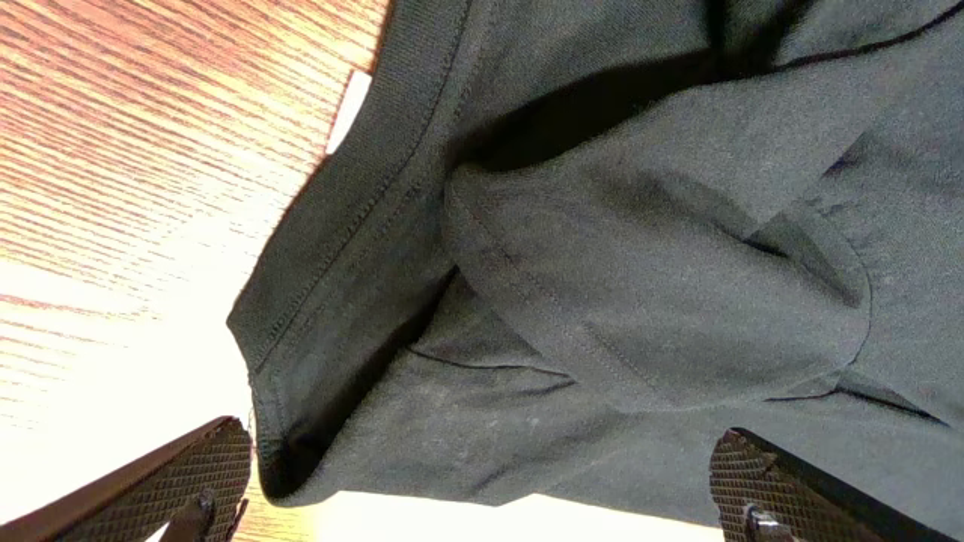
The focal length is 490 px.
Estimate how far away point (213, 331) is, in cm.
17.3
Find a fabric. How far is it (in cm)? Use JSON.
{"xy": [613, 255], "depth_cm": 16.2}
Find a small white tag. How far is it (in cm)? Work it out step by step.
Location: (356, 91)
Endpoints: (333, 153), (363, 72)
Size in the image = √((363 − 333)² + (153 − 72)²) = 86 px
Physical size ≈ 2.5 cm
Distance from the camera = focal length × physical size / size in the image = 490 × 2.5 / 86 = 14.2 cm
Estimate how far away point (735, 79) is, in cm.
14.0
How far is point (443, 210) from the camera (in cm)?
15.6
